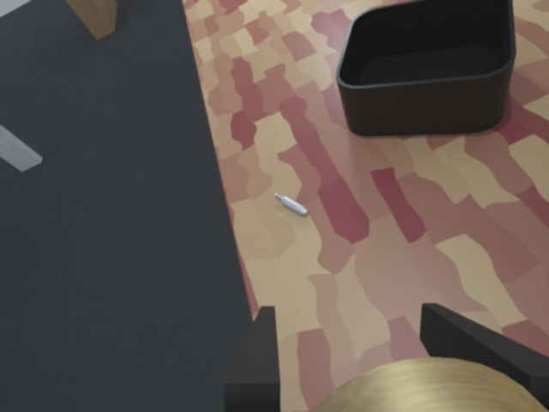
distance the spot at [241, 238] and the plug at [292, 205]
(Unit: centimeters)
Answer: I get 6.2 centimeters.
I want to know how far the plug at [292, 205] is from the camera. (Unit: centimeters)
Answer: Estimated at 35.4 centimeters.
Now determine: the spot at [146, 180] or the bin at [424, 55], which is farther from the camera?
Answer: The spot at [146, 180] is more distant.
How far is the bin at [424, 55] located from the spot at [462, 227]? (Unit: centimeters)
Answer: I get 22.9 centimeters.
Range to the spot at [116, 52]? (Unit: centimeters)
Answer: The depth is 238.1 centimeters.
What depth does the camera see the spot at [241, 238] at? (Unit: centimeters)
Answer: Looks like 36.4 centimeters.
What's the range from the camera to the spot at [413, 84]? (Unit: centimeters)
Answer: It's 31.3 centimeters away.
